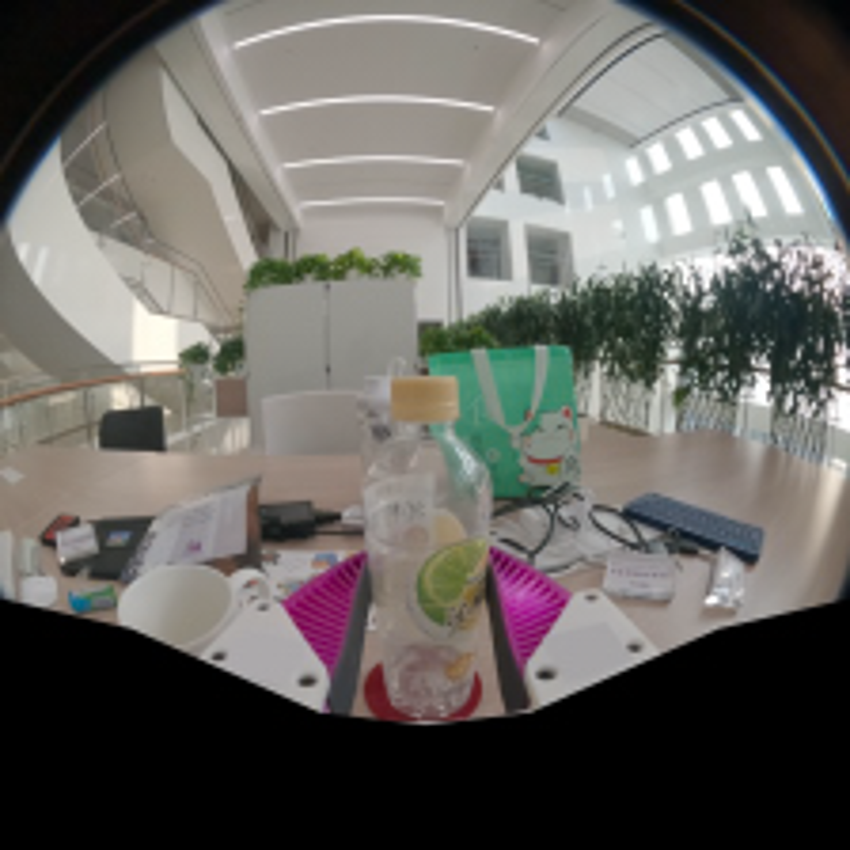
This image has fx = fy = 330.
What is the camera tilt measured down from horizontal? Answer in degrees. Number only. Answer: 10
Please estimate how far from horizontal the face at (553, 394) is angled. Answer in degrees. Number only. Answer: 81
